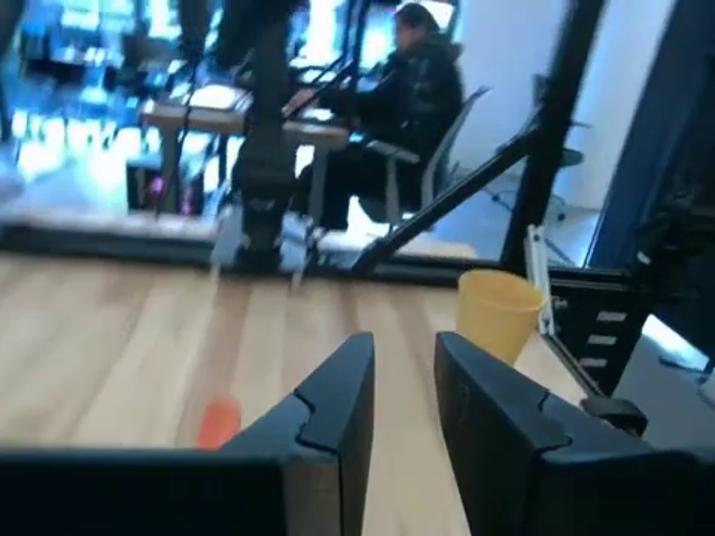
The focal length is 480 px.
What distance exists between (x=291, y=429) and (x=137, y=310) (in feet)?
1.754

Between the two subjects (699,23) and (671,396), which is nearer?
(671,396)

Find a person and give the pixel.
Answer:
(405, 90)

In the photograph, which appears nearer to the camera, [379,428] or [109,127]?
[379,428]

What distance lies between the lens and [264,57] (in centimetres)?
56.6

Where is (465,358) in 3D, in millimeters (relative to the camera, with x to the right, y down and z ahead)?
(20, 17, 89)

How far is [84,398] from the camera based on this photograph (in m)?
0.407

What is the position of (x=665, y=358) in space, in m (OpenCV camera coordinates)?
(1.435, 0.421, 2.210)

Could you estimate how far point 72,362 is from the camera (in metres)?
0.447

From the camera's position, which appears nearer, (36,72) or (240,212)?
(240,212)

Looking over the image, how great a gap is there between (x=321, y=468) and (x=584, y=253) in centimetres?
359.1

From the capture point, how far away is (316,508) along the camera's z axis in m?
0.043

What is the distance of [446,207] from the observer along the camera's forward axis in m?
0.640

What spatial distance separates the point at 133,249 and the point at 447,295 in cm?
43.0

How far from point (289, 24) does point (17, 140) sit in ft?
14.676

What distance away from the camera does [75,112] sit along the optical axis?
13.157 feet

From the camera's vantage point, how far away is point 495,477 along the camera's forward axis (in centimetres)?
7.1

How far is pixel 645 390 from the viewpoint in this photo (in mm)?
1956
